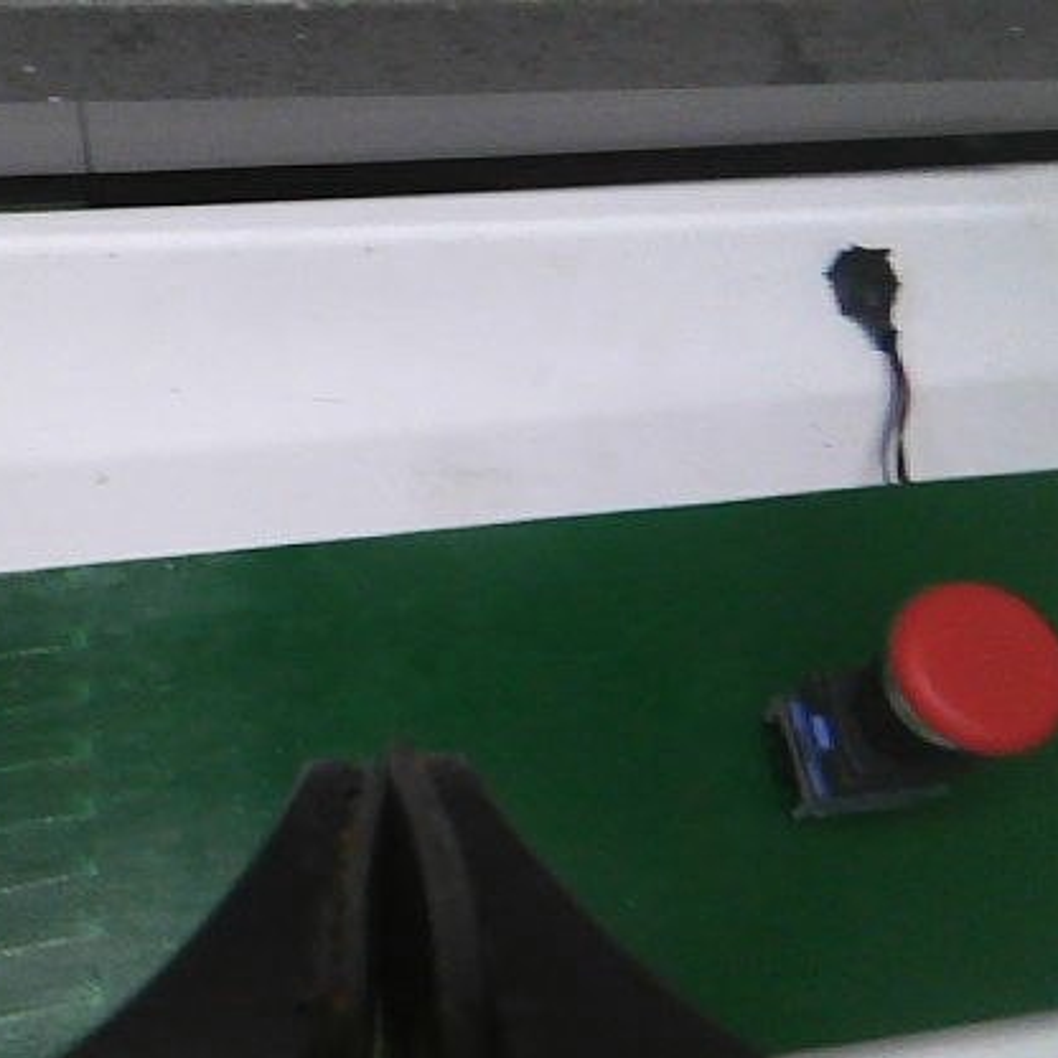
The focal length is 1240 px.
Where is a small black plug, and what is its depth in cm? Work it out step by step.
Pixel: (863, 278)
Endpoints: (853, 249), (883, 348)
Size in the image = √((883 - 853)² + (348 - 249)²) = 103 px
Physical size ≈ 4.0 cm
Depth = focal length × physical size / size in the image = 1240 × 4.0 / 103 = 48.2 cm
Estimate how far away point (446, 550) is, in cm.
34.2
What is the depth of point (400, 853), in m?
0.110
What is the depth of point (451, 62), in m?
0.423
